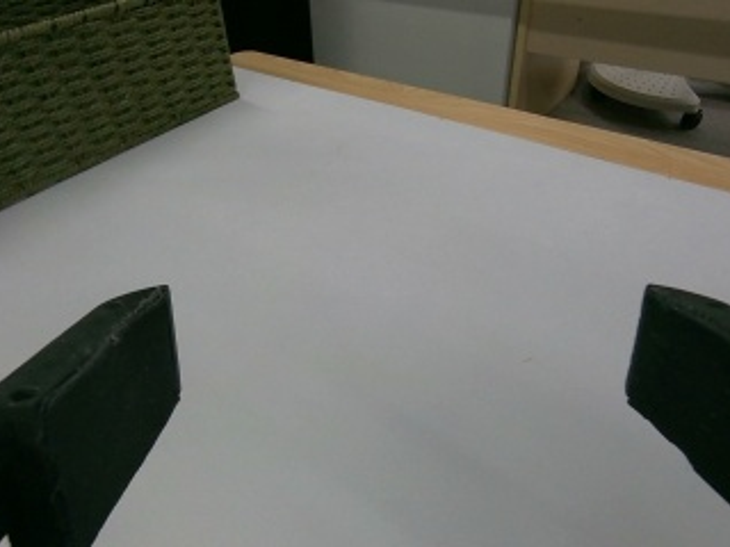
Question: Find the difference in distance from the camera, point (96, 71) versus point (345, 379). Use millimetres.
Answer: 162

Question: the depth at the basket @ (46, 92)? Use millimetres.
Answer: 394

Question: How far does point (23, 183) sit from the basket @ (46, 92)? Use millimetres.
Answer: 77

